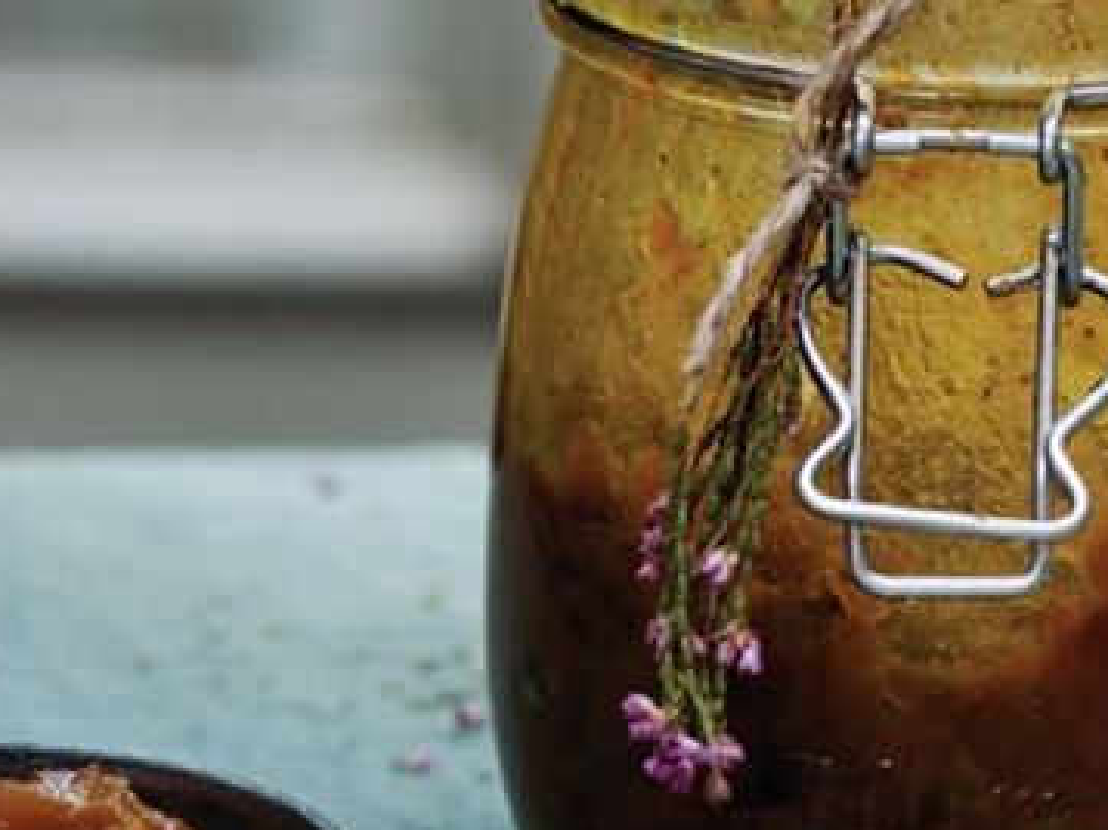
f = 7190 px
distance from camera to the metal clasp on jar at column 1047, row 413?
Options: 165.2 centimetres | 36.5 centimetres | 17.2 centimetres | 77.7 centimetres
77.7 centimetres
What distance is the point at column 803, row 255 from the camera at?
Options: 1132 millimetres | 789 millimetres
789 millimetres
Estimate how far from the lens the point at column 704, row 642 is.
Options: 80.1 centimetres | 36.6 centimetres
80.1 centimetres
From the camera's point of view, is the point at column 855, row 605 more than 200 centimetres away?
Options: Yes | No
No
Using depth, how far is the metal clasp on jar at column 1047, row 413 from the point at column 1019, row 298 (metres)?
0.031 metres
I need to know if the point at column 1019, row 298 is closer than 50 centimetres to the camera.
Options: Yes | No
No
